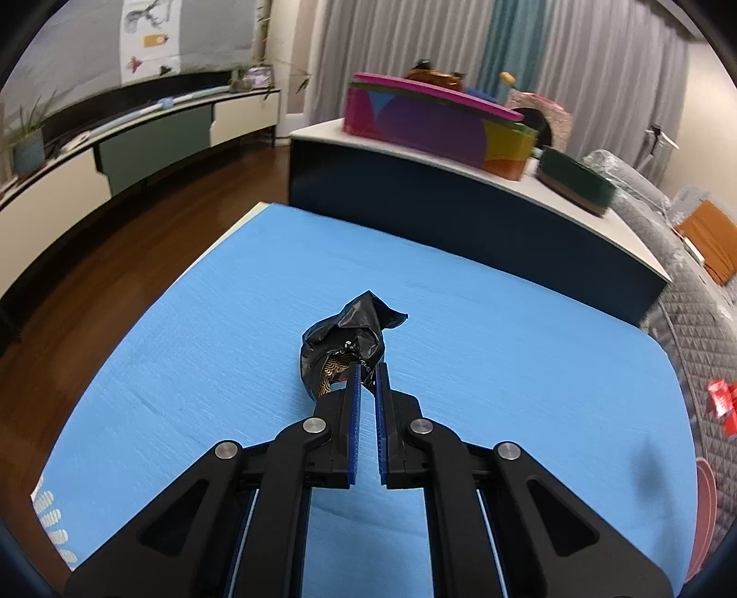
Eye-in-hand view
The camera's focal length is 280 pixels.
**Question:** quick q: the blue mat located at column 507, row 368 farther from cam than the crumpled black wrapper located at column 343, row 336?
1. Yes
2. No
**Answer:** 1

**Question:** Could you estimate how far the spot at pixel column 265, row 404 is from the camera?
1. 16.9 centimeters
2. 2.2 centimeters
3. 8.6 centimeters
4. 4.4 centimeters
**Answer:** 1

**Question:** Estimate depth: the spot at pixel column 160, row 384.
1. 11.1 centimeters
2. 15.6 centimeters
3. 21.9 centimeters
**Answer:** 2

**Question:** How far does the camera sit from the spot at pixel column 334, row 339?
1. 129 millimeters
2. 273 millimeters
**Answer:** 1

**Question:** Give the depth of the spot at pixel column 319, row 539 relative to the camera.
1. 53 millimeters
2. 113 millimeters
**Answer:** 2

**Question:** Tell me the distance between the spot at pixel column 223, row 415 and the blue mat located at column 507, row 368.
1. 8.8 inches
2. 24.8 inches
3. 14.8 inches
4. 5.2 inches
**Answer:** 1

